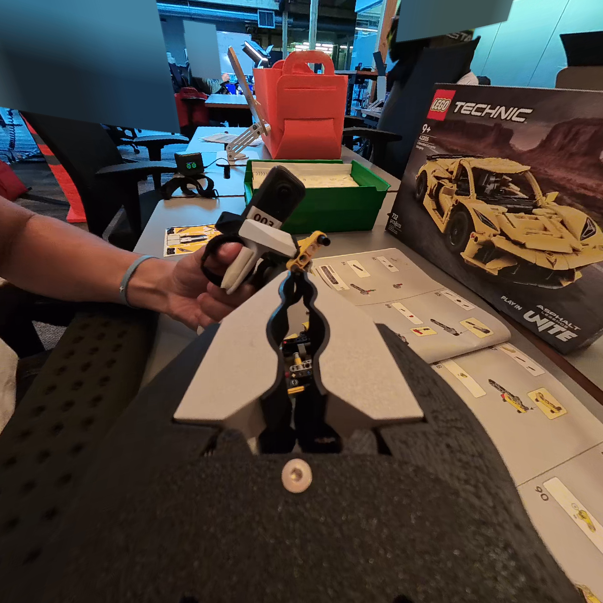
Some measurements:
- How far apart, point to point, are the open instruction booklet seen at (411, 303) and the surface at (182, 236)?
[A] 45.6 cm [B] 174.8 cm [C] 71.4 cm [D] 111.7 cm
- A
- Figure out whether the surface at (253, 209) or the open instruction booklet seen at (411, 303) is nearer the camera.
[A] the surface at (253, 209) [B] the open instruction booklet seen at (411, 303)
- A
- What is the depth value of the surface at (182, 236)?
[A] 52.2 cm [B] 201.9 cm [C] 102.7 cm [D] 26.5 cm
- A
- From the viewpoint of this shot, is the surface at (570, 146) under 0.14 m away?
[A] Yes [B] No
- B
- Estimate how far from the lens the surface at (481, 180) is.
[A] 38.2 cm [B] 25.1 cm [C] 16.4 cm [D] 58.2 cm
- A
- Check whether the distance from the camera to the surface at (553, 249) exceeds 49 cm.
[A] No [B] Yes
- A
